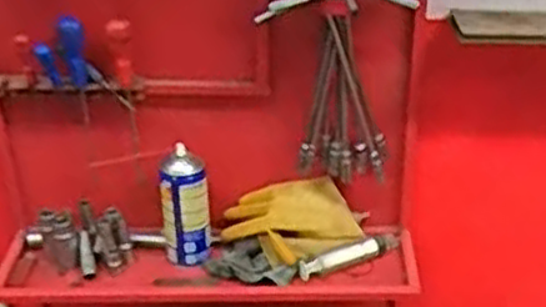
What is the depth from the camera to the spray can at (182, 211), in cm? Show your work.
Opposite edges: (179, 142), (190, 266)
True size across the line of sight ≈ 17.5 cm
Apparent size = √((190 - 179)² + (266 - 142)²) = 124 px
Focal length ≈ 860 px
Distance = focal length · true size / apparent size = 860 · 17.5 / 124 = 121.4 cm
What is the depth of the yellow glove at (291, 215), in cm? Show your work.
Opposite edges: (223, 242), (343, 196)
True size across the line of sight ≈ 18.4 cm
Apparent size = √((343 - 223)² + (242 - 196)²) = 129 px
Distance = focal length · true size / apparent size = 860 · 18.4 / 129 = 122.7 cm
